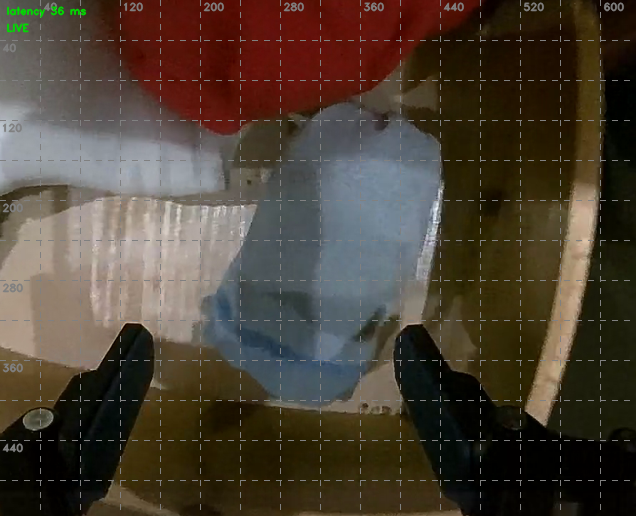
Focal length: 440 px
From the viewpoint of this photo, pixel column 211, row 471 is 132 millimetres away.
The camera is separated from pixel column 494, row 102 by 153 millimetres.
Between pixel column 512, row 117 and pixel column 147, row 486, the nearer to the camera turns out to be pixel column 147, row 486.
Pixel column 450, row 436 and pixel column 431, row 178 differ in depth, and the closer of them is pixel column 450, row 436.
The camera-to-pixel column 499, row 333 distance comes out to 136 millimetres.
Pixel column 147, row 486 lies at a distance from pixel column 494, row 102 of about 181 millimetres.
